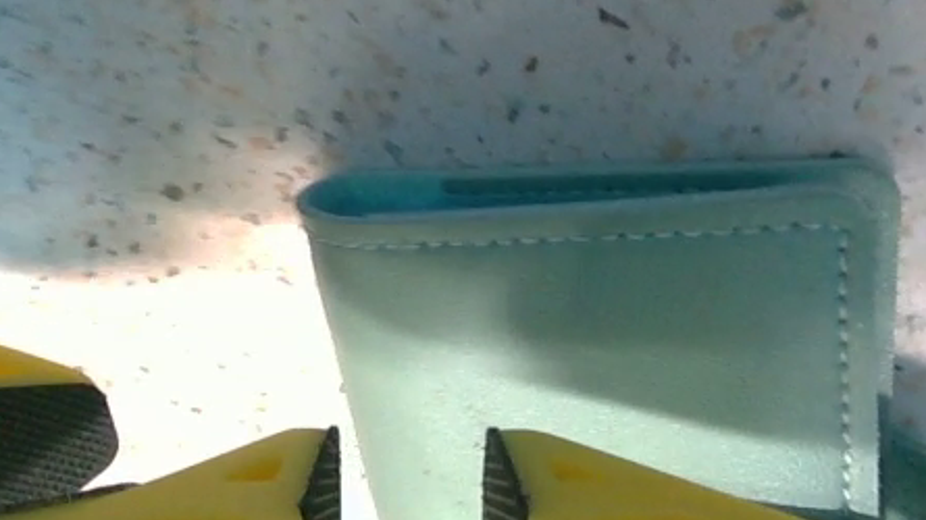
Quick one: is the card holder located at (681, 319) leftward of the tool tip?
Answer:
No.
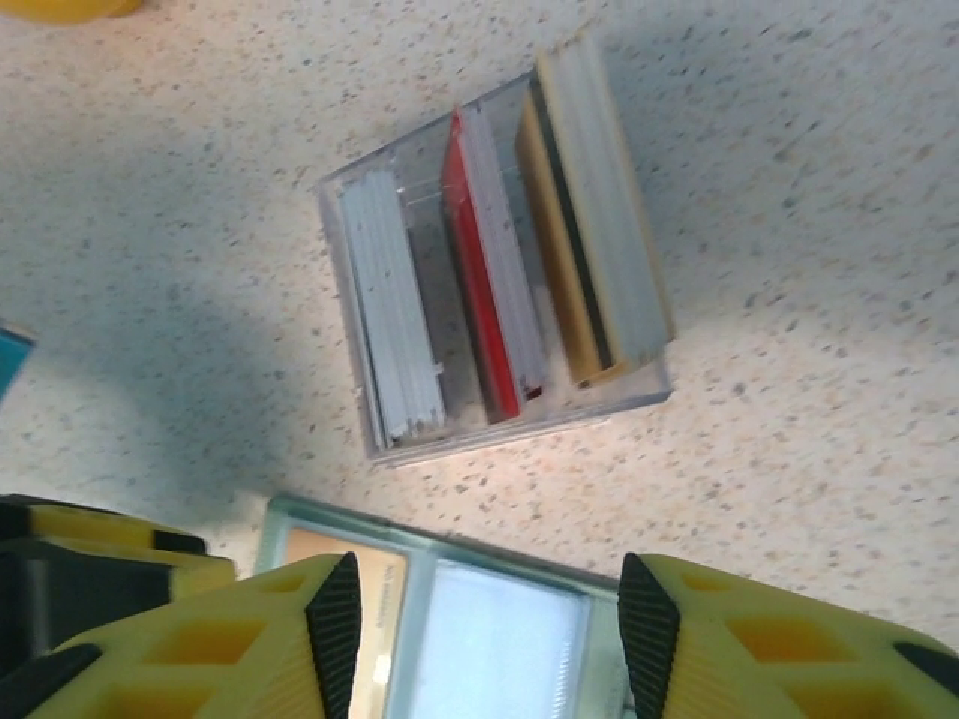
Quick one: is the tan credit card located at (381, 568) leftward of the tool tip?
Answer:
Yes.
